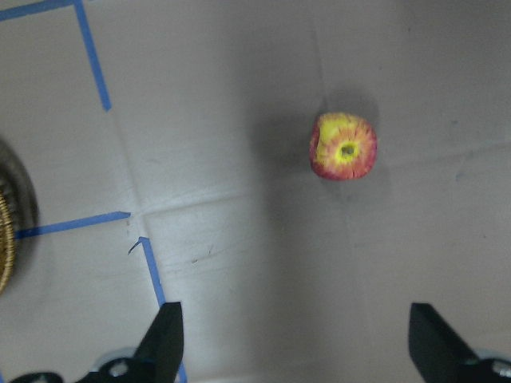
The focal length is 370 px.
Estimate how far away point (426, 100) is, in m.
0.406
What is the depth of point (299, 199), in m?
0.427
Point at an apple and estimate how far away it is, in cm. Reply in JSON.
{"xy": [343, 140], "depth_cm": 35.0}
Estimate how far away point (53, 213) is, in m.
0.432
